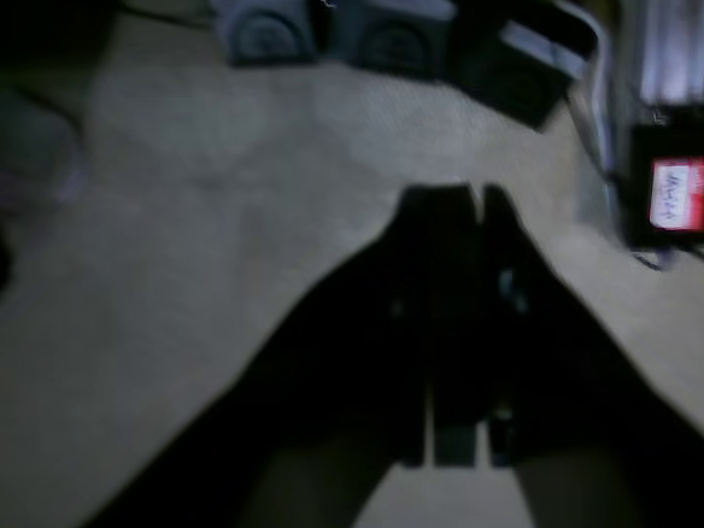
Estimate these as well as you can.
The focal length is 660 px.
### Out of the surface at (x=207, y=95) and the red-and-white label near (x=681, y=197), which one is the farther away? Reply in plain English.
The more distant is the surface at (x=207, y=95).

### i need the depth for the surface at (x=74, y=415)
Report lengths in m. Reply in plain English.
Roughly 1.01 m from the viewpoint.

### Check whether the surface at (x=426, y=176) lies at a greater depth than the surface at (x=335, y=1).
Yes.

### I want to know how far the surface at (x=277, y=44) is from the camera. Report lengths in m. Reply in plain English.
It's roughly 0.64 m from the lens.

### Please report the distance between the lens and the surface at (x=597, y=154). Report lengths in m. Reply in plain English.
Looks like 0.67 m.

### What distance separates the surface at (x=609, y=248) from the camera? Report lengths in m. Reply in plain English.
Approximately 0.74 m.

